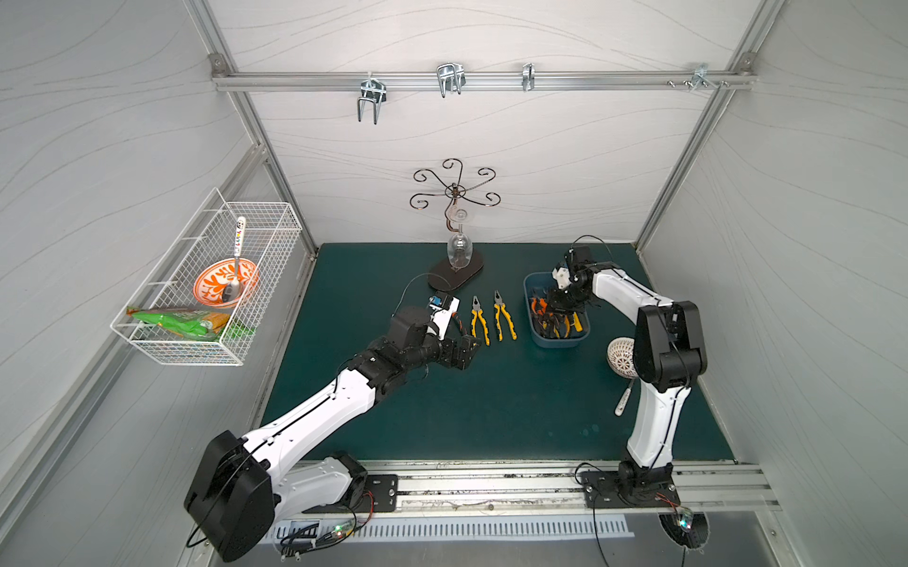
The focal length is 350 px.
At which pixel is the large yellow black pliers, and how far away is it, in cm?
(499, 305), 106.2 cm
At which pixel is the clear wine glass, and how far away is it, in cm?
(459, 249), 99.4 cm
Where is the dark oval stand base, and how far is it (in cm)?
(441, 276), 112.6 cm
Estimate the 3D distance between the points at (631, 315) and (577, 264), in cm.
22.8
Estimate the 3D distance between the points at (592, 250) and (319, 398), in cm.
67.0
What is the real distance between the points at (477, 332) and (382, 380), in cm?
47.6
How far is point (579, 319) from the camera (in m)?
1.017
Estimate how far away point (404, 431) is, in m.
0.847
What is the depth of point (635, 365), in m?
0.597
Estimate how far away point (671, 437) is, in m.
0.622
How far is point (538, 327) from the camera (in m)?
0.984
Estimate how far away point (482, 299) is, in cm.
107.9
